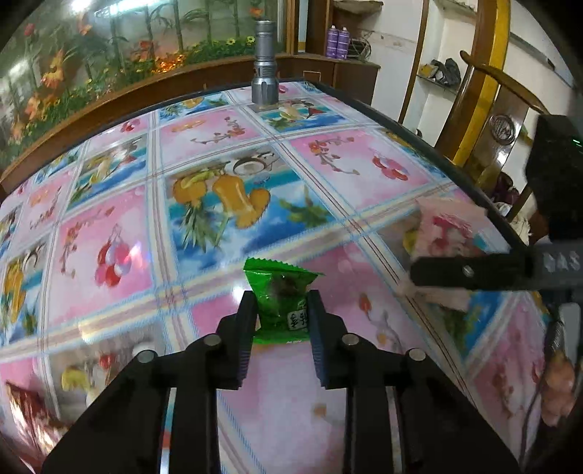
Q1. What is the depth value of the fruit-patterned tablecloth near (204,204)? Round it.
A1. It's 7 inches away.

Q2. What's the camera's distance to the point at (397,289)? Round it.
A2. 5 inches, roughly.

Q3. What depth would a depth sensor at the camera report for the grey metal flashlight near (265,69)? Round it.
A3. Estimated at 11 inches.

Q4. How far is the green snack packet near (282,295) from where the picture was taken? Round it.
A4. It's about 4 inches away.

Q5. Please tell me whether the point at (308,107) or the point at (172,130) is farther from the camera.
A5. The point at (308,107) is the more distant one.

